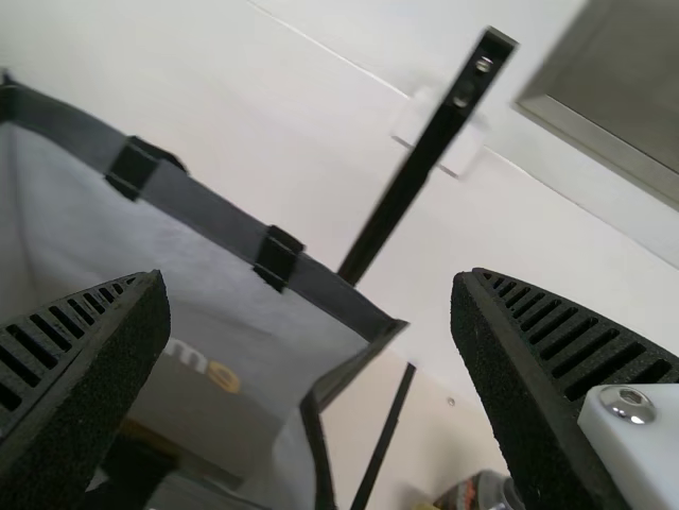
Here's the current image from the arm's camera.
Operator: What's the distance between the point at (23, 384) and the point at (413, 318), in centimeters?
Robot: Best guess: 65.4 centimeters.
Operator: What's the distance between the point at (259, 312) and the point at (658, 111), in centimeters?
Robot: Best guess: 58.2 centimeters.
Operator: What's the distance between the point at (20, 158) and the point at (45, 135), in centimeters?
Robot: Best guess: 2.7 centimeters.
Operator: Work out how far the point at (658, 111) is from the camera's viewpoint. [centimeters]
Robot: Somewhere near 54.1 centimeters.
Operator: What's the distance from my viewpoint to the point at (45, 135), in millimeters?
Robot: Roughly 256 millimeters from the viewpoint.
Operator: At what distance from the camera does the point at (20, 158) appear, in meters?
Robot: The camera is 0.265 meters from the point at (20, 158).
